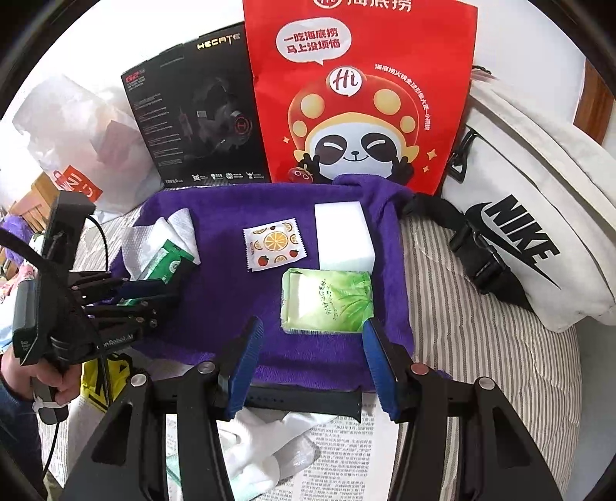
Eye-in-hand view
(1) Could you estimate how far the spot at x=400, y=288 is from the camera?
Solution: around 188 mm
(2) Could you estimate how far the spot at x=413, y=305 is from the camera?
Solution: around 216 mm
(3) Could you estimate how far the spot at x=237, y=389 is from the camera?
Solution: around 73 mm
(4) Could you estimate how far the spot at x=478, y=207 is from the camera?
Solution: around 214 mm
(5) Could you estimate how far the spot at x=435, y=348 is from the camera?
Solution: around 188 mm
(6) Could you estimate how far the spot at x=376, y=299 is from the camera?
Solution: around 210 mm
